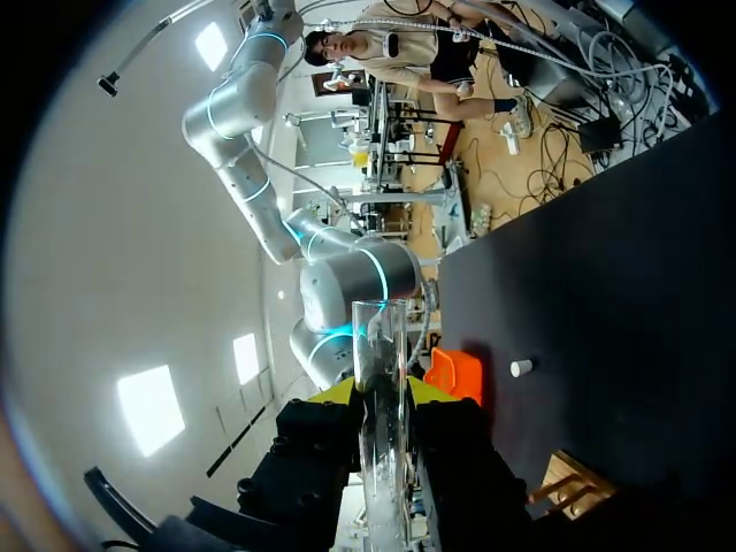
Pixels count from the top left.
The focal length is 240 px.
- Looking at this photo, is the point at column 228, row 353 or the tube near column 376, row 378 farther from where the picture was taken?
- The point at column 228, row 353.
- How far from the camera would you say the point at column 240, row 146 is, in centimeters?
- Approx. 37.0 cm.
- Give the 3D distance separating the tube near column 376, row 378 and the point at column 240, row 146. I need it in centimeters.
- Approx. 50.4 cm.
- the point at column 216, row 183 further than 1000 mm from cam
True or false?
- True.
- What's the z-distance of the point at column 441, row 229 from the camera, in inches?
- Approx. 95.5 in.
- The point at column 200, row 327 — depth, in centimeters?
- Approx. 193.2 cm.
